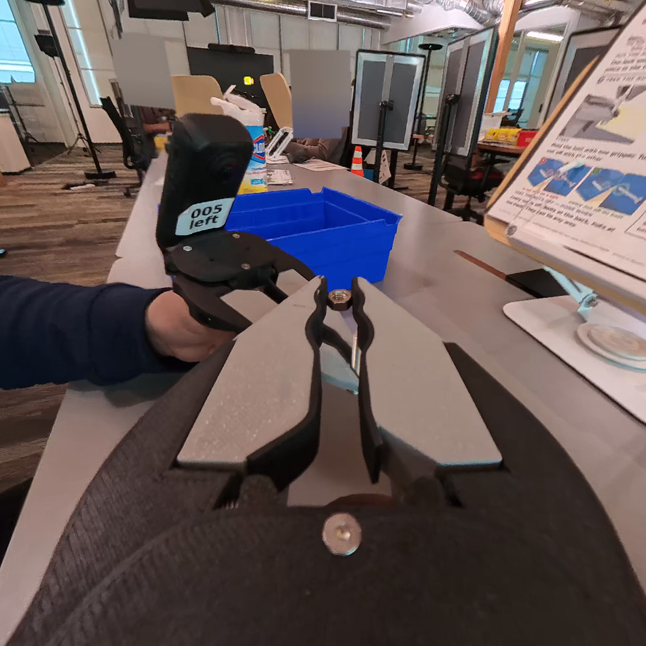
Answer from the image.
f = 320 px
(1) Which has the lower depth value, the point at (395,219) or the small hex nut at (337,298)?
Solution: The small hex nut at (337,298)
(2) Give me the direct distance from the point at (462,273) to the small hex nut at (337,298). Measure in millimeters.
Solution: Approx. 459 mm
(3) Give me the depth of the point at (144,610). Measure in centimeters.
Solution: Approx. 5 cm
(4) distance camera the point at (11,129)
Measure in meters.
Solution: Approx. 4.46 m
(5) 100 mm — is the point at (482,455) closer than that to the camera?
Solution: Yes
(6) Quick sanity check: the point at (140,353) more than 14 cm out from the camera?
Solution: Yes
